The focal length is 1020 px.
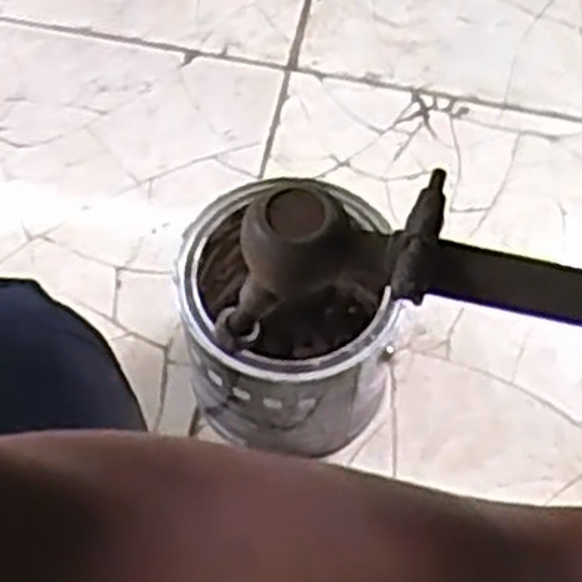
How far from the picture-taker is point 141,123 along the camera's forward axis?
0.912m

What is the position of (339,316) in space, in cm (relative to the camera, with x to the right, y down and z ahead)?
(3.9, 2.0, 80.7)

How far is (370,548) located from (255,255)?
0.166m

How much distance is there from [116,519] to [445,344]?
2.113 ft

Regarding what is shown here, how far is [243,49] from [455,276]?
627mm

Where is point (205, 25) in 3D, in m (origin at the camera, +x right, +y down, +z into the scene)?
(-0.081, -0.249, 0.961)

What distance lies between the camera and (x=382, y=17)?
1.006 metres

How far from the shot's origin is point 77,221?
858 millimetres

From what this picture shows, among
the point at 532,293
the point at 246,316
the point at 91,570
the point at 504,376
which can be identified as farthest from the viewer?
the point at 504,376

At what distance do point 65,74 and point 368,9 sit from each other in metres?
0.300

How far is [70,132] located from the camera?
2.926 feet

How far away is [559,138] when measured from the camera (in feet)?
2.927

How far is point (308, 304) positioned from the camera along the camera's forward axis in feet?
2.630

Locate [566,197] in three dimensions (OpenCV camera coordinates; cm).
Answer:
(23.2, -7.9, 86.2)

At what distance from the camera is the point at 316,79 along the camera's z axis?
92.6cm

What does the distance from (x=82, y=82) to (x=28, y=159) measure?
8.8 cm

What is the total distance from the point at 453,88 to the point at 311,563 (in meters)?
0.756

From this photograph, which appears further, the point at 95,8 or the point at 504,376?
the point at 95,8

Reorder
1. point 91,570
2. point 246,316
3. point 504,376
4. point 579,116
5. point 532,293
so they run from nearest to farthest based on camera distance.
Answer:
point 91,570 → point 532,293 → point 246,316 → point 504,376 → point 579,116

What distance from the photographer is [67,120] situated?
89.7 centimetres

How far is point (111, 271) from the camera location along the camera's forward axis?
836mm

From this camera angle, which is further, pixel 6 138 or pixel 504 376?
pixel 6 138

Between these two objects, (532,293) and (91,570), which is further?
(532,293)
